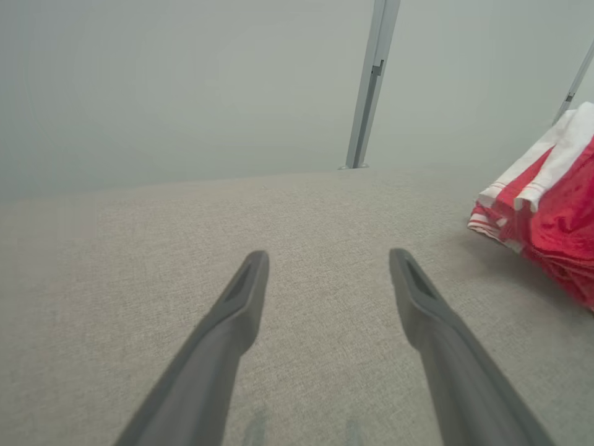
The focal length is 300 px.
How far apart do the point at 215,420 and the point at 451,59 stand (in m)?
0.989

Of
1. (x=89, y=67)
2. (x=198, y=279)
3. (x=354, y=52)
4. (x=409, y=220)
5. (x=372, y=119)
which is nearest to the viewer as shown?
(x=198, y=279)

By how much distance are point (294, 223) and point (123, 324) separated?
16.3 centimetres

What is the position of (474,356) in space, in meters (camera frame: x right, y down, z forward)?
(0.038, 0.029, 0.060)

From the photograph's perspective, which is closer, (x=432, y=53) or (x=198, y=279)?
(x=198, y=279)

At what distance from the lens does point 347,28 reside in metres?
0.658

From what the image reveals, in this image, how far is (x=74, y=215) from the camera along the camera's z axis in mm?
299

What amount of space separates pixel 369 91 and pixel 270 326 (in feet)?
2.352

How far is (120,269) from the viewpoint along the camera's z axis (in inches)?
9.14

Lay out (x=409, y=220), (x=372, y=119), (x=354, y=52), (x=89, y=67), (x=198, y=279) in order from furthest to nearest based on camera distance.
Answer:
(x=372, y=119)
(x=354, y=52)
(x=89, y=67)
(x=409, y=220)
(x=198, y=279)

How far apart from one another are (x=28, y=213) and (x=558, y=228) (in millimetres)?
476

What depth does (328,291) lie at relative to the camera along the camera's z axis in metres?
0.225

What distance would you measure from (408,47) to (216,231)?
72.0 centimetres

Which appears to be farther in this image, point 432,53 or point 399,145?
point 399,145

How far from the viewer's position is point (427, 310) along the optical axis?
0.242 feet

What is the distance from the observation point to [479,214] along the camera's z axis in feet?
1.065

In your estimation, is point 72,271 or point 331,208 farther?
point 331,208

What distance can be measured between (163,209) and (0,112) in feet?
1.402

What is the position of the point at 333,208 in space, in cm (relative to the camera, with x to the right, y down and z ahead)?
(4.1, -1.6, 33.9)

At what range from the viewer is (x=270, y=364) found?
0.572ft

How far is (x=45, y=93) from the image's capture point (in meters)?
0.531

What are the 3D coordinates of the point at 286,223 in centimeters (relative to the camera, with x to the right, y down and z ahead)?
(-1.0, 0.1, 30.2)

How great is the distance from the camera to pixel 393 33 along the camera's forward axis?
2.300 ft
